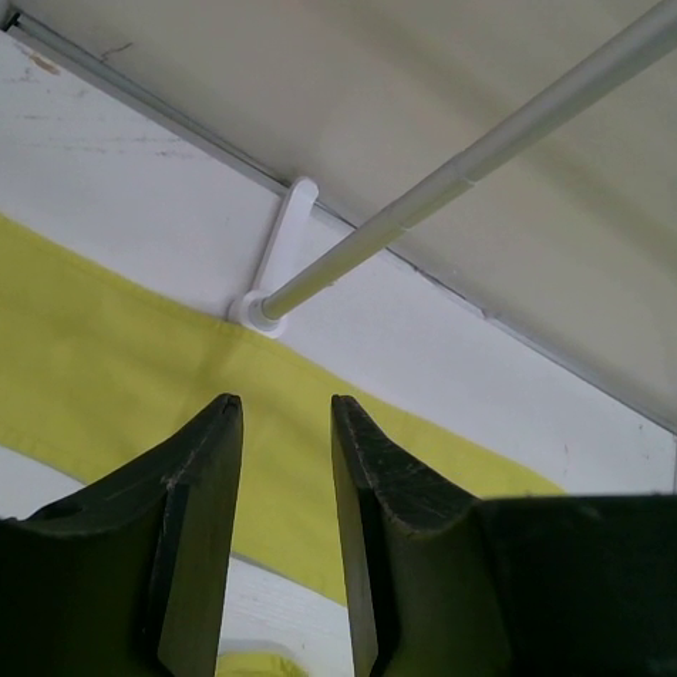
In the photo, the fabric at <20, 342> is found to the left of the gripper.
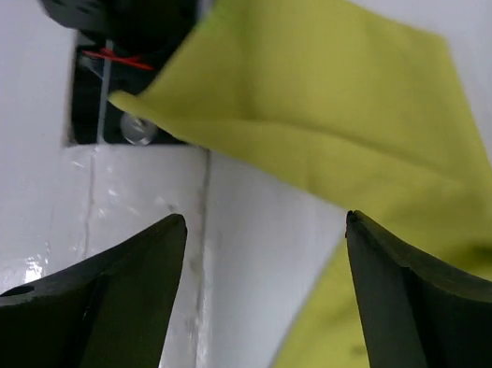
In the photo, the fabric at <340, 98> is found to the right of the gripper.
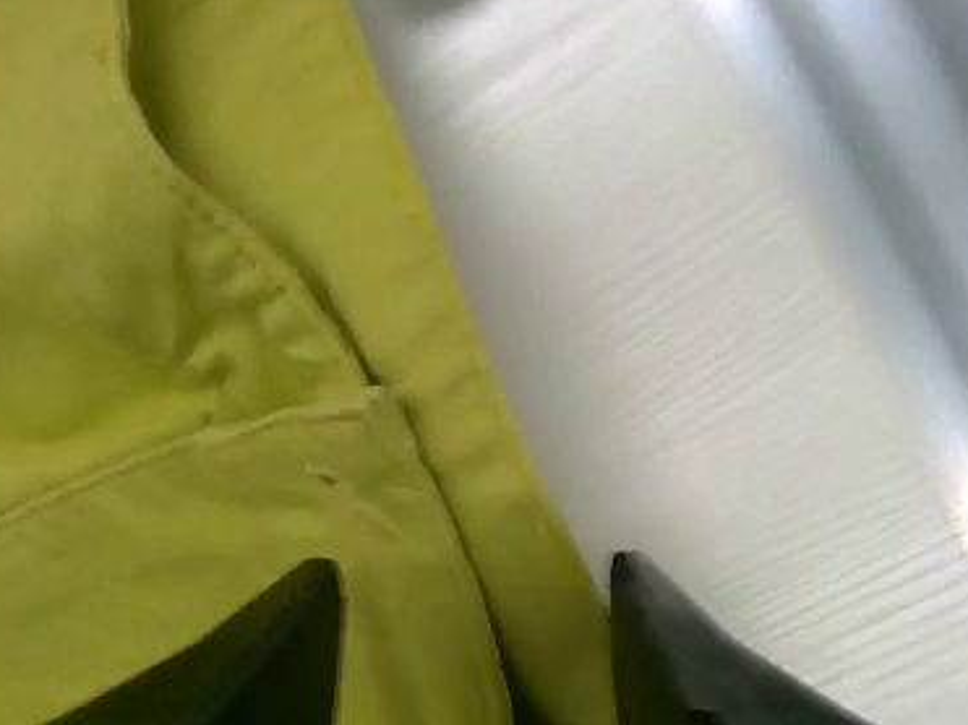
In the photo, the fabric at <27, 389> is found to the left of the gripper.
